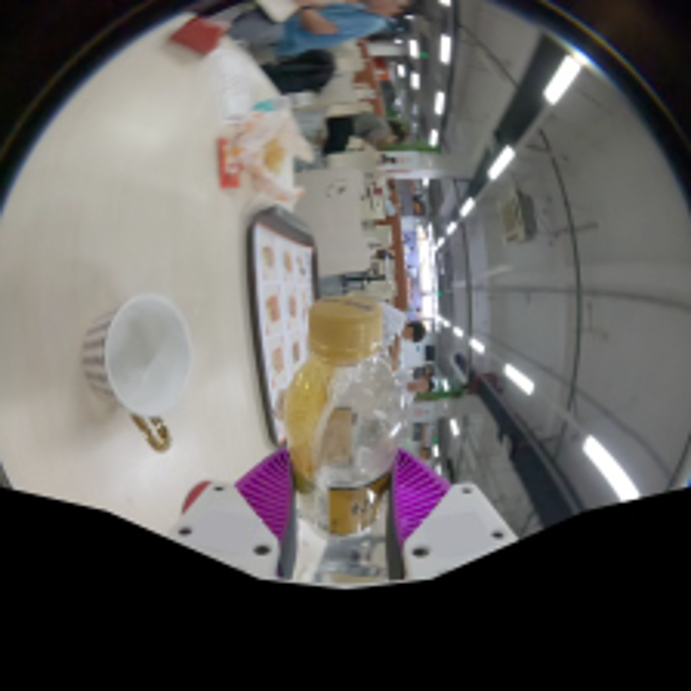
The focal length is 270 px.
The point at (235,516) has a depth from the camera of 71 mm.
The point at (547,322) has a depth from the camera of 3492 mm.
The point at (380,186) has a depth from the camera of 2598 mm.
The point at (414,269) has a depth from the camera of 6613 mm.
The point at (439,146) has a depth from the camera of 5293 mm.
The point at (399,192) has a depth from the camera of 6131 mm.
